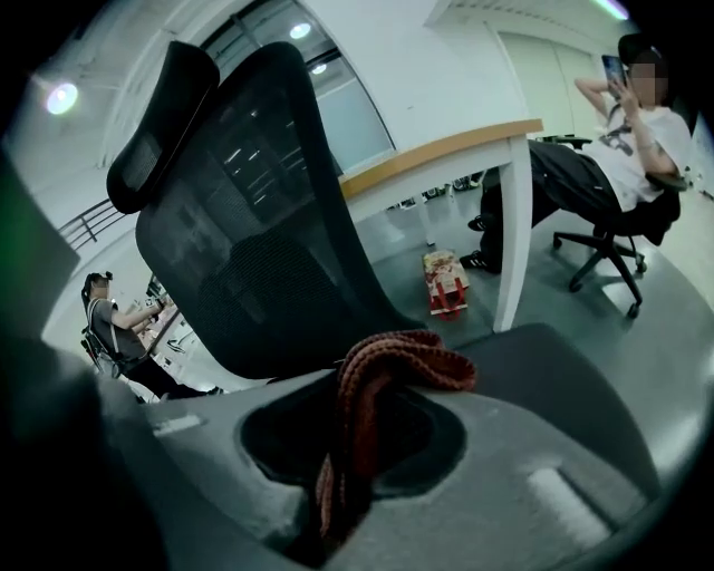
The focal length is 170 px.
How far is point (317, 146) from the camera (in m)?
0.16
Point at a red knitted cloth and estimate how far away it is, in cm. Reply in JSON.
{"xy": [385, 369], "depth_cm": 7.9}
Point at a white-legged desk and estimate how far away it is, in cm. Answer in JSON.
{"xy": [508, 213], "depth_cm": 29.5}
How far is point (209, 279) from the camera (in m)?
0.24
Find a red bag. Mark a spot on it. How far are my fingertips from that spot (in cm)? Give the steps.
Where the fingertips would meet: at (347, 368), depth ≈ 10.7 cm
Red bag: at (446, 280), depth ≈ 78.6 cm
Ahead = object depth - fingertip depth = 78.6 - 10.7 = 67.9 cm
Right of the fingertips ≈ 44.7 cm
Down from the fingertips ≈ -9.4 cm
Straight-line distance = sqrt(ahead^2 + right^2 + down^2) = sqrt(67.9^2 + 44.7^2 + (-9.4)^2) = 81.8 cm
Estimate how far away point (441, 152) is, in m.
0.18
